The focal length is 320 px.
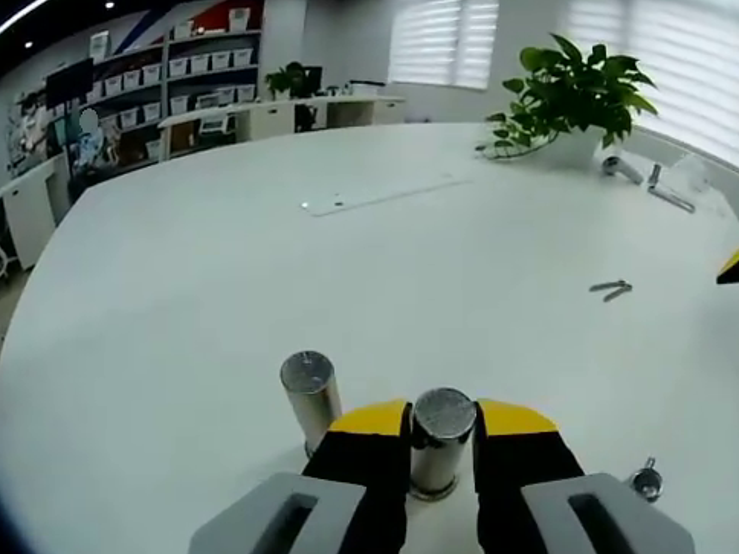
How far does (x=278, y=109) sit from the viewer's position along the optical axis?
2440 millimetres

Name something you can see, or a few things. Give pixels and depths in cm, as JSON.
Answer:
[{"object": "upright metal pin", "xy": [445, 443], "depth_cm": 8.8}]

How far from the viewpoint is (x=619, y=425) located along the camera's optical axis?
0.437 ft

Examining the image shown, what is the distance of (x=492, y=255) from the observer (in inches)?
11.78

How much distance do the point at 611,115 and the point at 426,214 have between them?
0.62m

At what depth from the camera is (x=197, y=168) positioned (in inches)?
23.20

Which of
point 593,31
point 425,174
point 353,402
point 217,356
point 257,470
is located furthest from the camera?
point 593,31

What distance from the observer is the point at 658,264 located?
282 mm

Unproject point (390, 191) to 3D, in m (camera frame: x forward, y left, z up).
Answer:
(0.441, -0.027, 0.119)

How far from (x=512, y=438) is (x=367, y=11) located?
17.555 ft

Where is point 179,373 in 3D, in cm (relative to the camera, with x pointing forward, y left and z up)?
(18.0, 12.8, -6.3)

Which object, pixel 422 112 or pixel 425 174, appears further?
pixel 422 112

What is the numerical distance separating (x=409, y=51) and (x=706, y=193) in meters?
3.59

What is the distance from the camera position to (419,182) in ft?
1.58

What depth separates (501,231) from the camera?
0.35 metres

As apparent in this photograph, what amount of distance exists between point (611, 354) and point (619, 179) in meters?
0.75

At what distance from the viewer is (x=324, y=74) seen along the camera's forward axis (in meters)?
4.68

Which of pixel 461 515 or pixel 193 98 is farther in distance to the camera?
pixel 193 98
